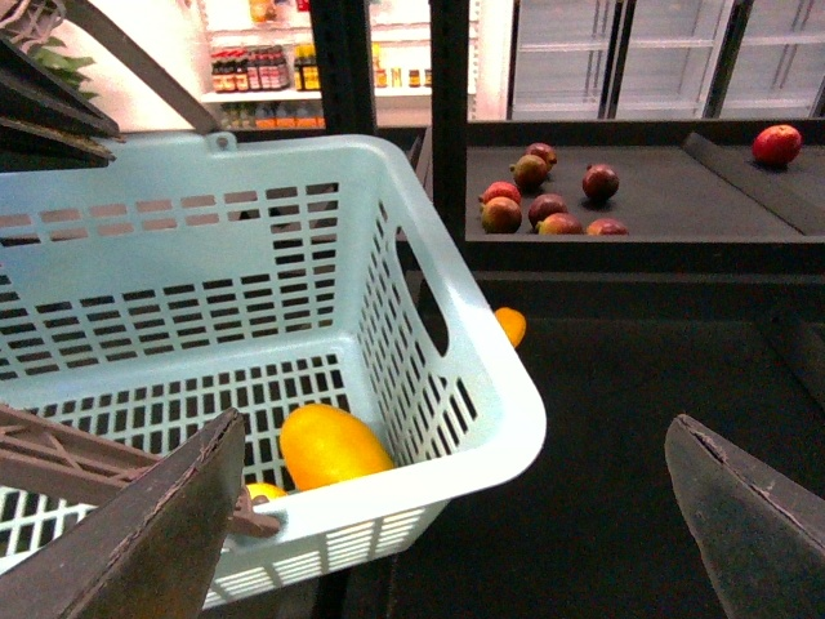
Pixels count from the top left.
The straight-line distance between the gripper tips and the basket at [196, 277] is 35.9 cm.
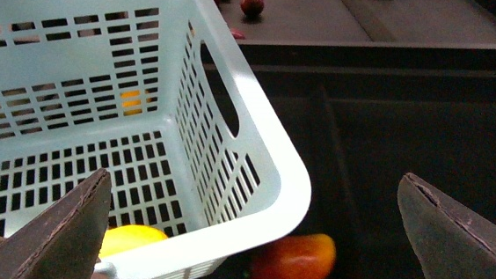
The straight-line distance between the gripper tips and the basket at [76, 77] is 34.3 cm.
